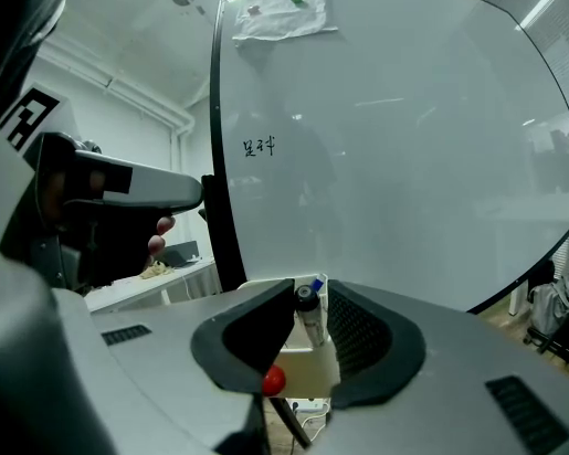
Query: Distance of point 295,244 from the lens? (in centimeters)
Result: Roughly 22.2 centimeters.
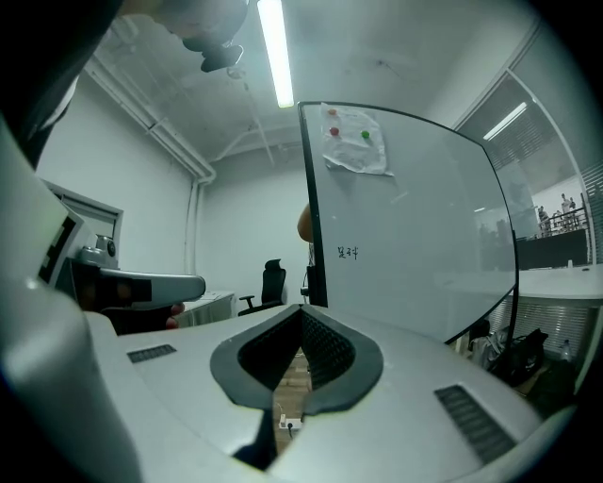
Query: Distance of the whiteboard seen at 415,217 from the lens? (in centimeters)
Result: Roughly 33.2 centimeters.
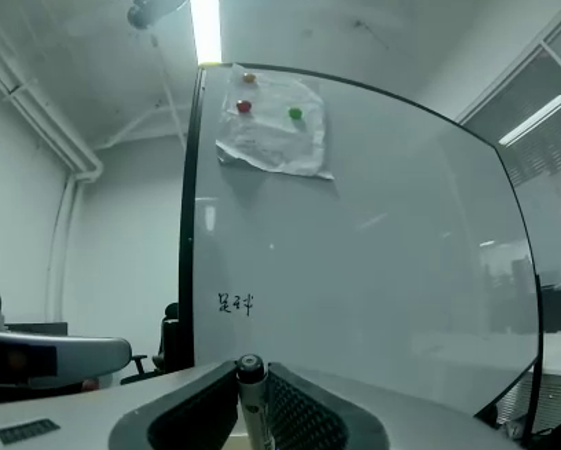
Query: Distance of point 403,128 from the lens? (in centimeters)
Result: Roughly 50.1 centimeters.
